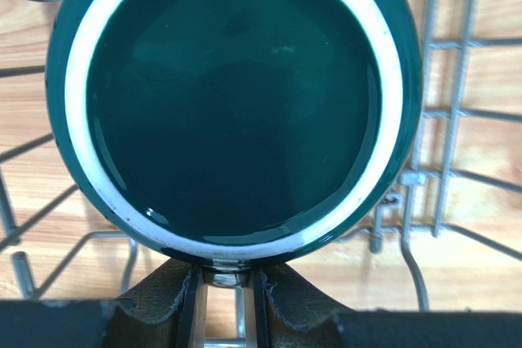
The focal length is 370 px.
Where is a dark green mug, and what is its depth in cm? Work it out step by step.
Pixel: (233, 84)
Opposite edges: (51, 123), (417, 123)
Size in the image = 417 − 51 = 366 px
Actual size ≈ 8.6 cm
Depth = focal length × actual size / size in the image = 370 × 8.6 / 366 = 8.7 cm
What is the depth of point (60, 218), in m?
0.204
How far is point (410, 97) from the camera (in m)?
0.084
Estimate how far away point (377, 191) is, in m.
0.091
